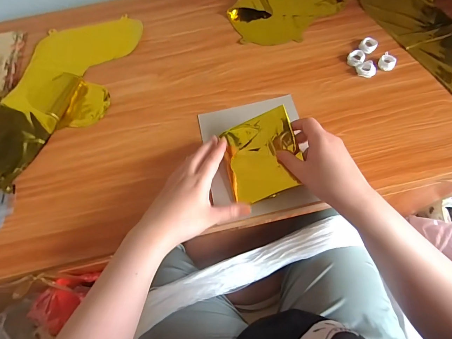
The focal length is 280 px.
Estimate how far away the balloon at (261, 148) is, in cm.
41.6
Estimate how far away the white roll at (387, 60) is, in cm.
49.4
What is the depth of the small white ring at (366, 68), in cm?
49.1
